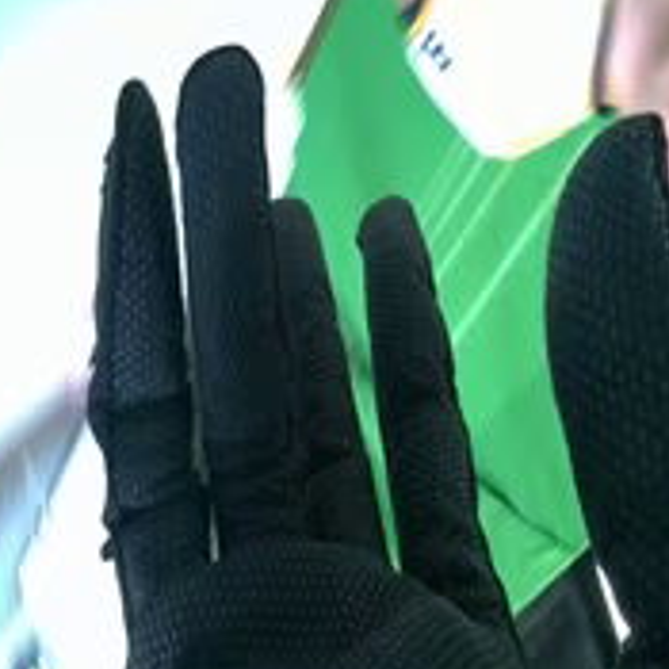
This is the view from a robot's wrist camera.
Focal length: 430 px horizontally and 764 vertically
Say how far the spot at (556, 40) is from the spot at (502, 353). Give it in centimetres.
80
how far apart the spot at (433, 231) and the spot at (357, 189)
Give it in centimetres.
24
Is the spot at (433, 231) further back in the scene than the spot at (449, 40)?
Yes
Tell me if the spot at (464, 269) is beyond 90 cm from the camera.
Yes
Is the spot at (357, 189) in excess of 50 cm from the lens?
Yes
